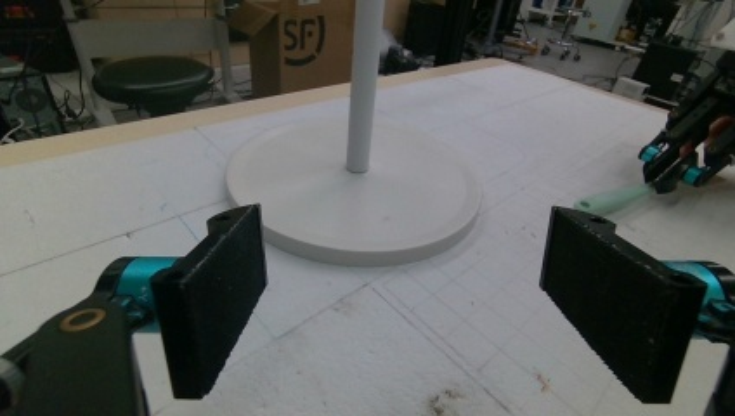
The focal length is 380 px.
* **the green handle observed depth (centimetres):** 33.4
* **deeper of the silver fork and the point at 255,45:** No silver fork in view
